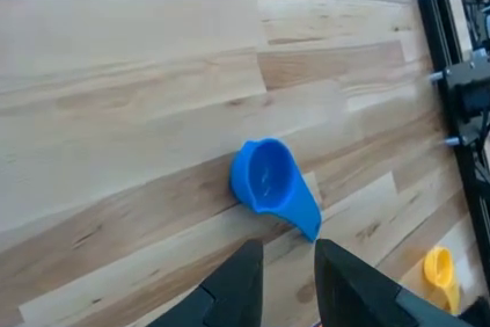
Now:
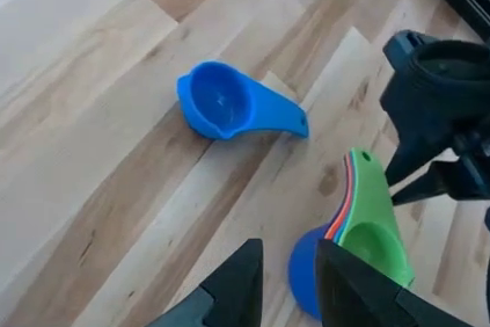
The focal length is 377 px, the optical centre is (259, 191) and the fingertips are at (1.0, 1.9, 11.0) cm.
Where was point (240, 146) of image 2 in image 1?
[258, 221]
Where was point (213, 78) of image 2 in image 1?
[273, 155]
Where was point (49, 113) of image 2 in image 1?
[127, 103]
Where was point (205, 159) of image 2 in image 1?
[224, 215]
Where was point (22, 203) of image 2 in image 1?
[57, 166]
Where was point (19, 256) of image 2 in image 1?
[24, 212]
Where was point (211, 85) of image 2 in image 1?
[267, 159]
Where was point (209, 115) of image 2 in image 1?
[252, 183]
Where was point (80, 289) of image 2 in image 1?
[59, 270]
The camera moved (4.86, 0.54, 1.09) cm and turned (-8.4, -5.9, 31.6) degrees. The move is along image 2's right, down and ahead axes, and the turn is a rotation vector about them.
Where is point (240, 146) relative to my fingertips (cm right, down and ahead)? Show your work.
In image 1: (258, 221)
Lens distortion: small
With the camera's turn undone = (258, 221) rotated by (8.4, 5.9, -31.6) degrees = (296, 154)
Shift in x = 296 - 240 = 56 px
Pixels from centre = 296 - 259 = 37 px
Depth = (focal length · move right - pixels from centre · move ahead) / shift = (377 · 4.86 - 37 · 1.09) / 56 = (1832.22 - 40.33) / 56 = 1791.89 / 56 = 32.0 cm
Right of the camera = (x - centre x) · depth / focal length = (240 - 259) · 32.0 / 377 = -1.6 cm
Down from the camera = (y - centre y) · depth / focal length = (146 - 191) · 32.0 / 377 = -3.8 cm
Offset = (right, down, depth) - fingertips = (-1.6, -3.8, 32.0) - (1.0, 1.9, 11.0) = (-2.6, -5.7, 21.0) cm
Between the fingers? no
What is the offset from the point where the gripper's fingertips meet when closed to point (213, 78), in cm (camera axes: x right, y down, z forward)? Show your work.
In image 1: (273, 155)
Lens distortion: small
With the camera's turn undone = (273, 155) rotated by (8.4, 5.9, -31.6) degrees = (274, 88)
Shift in x = 274 - 213 = 61 px
Pixels from centre = 274 - 259 = 15 px
Depth = (focal length · move right - pixels from centre · move ahead) / shift = (377 · 4.86 - 15 · 1.09) / 61 = (1832.22 - 16.35) / 61 = 1815.87 / 61 = 29.8 cm
Right of the camera = (x - centre x) · depth / focal length = (213 - 259) · 29.8 / 377 = -3.6 cm
Down from the camera = (y - centre y) · depth / focal length = (78 - 191) · 29.8 / 377 = -8.9 cm
Offset = (right, down, depth) - fingertips = (-3.6, -8.9, 29.8) - (1.0, 1.9, 11.0) = (-4.6, -10.8, 18.8) cm
Between the fingers? no
